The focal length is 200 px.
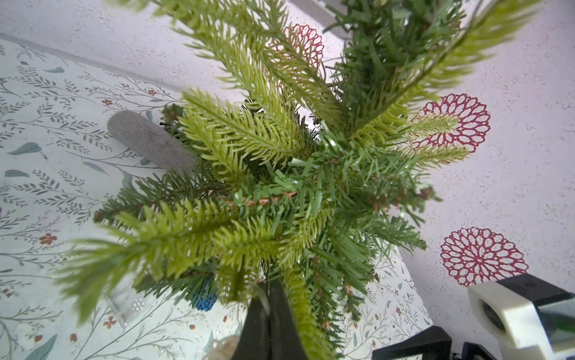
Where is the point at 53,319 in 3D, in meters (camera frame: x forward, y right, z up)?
(0.229, -0.252, -0.153)

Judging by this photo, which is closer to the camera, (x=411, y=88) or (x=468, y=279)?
(x=411, y=88)

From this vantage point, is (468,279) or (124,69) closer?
(124,69)

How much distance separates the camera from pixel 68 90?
0.36 m

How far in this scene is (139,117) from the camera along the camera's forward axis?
0.37 metres

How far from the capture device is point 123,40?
426 mm

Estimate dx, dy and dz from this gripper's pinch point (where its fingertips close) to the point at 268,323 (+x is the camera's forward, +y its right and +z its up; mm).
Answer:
(-27, -2, 4)

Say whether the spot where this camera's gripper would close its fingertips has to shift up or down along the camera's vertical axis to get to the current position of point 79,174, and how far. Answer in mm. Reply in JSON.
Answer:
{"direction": "up", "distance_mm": 57}

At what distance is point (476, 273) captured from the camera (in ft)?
1.93

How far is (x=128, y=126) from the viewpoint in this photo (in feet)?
1.14

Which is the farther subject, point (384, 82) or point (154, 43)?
point (154, 43)

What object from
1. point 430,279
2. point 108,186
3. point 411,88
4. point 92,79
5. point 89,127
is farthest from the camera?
point 430,279

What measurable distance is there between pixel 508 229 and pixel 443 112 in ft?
1.21

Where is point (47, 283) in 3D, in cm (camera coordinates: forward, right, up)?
(24.0, -27.1, -11.8)

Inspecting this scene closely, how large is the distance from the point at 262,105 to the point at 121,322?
0.32 m

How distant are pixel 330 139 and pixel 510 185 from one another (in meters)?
0.75

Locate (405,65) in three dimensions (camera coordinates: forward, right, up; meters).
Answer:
(0.085, 0.056, 0.045)

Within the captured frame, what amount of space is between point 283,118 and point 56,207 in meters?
0.35

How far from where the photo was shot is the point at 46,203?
27.4 cm

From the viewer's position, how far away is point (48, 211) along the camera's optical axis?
272 millimetres

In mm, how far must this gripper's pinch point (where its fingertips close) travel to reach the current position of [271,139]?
73

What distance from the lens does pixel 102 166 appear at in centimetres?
33.1

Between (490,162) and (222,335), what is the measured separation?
0.80m

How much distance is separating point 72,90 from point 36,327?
353 mm

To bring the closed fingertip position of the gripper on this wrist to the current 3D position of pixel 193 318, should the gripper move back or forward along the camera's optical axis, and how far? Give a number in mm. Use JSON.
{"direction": "forward", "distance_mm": 199}

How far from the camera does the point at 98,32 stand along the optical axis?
1.332 ft

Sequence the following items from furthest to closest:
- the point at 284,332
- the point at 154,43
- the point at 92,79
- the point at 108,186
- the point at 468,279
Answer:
the point at 468,279 → the point at 154,43 → the point at 92,79 → the point at 108,186 → the point at 284,332
